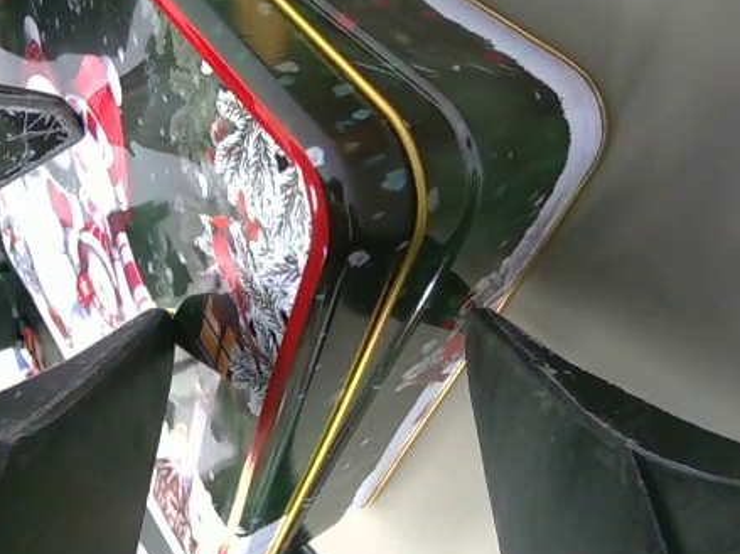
Input: what is the distance from camera to the spot at 42,258 minus the distance to the spot at 29,506
Measure in metres. Return JSON.
Output: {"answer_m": 0.140}
Input: Camera distance of the spot at 467,290 in metres? Return JSON.
Output: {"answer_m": 0.129}
Input: Determine whether the spot at 54,54 or the spot at 614,138 is closer to the camera. Return JSON.
Output: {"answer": "spot at 614,138"}
Input: Camera-to-spot at 241,285 range in metres? Return JSON.
Output: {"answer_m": 0.115}
Input: I want to know how far the spot at 123,213 is from the camera. Measure in metres. Return JSON.
Output: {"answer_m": 0.147}
